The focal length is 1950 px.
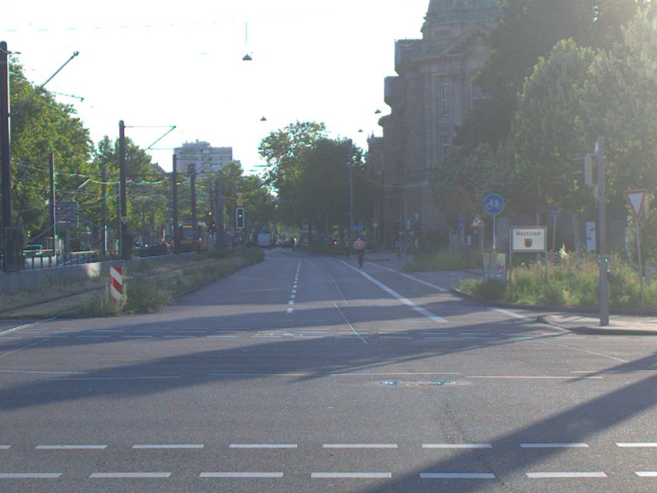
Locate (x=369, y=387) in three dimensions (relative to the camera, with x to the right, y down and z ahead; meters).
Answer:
(0.42, 1.44, 20.14)

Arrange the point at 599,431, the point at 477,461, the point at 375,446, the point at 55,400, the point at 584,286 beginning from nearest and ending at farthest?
the point at 477,461 < the point at 375,446 < the point at 599,431 < the point at 55,400 < the point at 584,286

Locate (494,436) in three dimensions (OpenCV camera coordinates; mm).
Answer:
(1293, 1469, 15206)

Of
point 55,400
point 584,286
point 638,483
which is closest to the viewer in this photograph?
point 638,483

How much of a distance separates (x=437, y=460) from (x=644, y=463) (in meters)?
1.42

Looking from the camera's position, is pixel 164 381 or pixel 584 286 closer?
pixel 164 381

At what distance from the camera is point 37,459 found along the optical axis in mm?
13700

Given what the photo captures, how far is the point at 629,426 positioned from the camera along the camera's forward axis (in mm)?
15985

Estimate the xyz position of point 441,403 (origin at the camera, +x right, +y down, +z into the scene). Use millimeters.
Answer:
(1054, 1460, 18264)

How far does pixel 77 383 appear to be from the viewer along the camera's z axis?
21.0 m

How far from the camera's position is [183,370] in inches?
901

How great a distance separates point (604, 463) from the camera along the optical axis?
1339cm

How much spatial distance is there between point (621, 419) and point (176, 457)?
4545 millimetres

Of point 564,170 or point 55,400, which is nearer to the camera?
point 55,400

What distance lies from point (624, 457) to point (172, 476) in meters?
3.30

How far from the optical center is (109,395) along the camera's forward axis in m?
19.4

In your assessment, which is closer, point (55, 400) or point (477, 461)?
point (477, 461)

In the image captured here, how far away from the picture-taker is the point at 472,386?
20.3 m

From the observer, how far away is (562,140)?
2511 inches

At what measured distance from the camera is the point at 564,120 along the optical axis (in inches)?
2493

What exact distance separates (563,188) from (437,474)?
5204 centimetres

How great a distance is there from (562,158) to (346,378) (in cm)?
4349

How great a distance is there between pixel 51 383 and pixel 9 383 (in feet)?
1.46
